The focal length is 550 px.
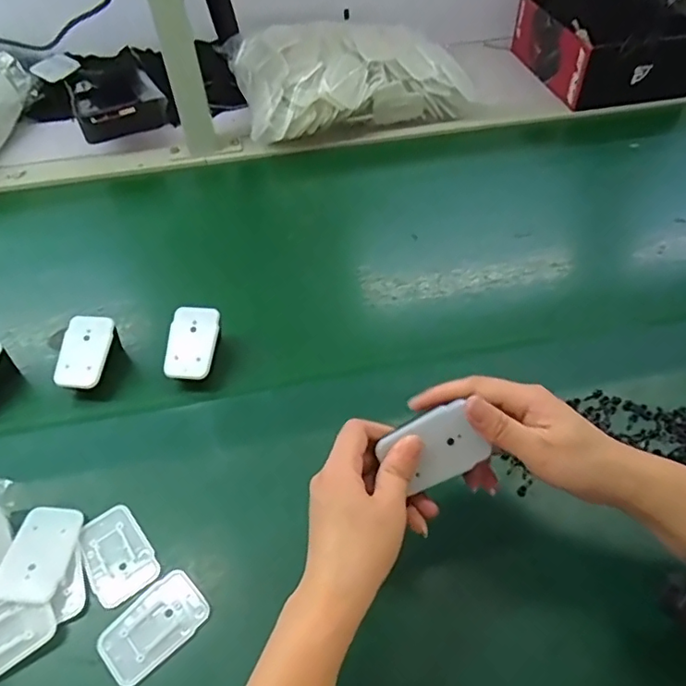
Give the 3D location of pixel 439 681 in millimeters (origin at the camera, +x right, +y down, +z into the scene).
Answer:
(69, 242, 395)

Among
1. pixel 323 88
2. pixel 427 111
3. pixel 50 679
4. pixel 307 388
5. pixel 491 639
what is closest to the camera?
pixel 50 679

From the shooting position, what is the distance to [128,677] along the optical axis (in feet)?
1.178

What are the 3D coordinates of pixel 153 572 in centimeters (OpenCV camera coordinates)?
(-13.8, 16.7, 40.1)

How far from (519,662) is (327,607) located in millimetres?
184

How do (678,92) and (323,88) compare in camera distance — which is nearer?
(323,88)

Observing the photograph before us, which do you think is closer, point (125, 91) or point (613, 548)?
point (613, 548)

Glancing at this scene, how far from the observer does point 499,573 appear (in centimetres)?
41.7

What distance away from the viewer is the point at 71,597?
38.6 centimetres

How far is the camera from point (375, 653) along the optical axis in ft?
1.329

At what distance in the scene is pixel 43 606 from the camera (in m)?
0.375

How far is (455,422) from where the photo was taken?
357 mm

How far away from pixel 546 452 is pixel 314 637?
0.563 ft

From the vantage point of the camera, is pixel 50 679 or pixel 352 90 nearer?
pixel 50 679

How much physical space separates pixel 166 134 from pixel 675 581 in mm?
738

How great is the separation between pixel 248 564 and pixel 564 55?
77.7cm

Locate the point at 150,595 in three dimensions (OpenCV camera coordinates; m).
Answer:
(-0.136, 0.178, 0.389)

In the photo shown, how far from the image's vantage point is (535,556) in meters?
0.414

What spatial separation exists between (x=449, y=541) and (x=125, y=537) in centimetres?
24.7

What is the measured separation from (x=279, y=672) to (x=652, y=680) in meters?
0.253

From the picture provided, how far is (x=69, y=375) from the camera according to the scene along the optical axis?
1.600 ft

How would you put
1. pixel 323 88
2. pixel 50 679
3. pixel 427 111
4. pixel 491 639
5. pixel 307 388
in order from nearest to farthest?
pixel 50 679 → pixel 491 639 → pixel 307 388 → pixel 323 88 → pixel 427 111

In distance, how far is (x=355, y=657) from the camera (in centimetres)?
40.2
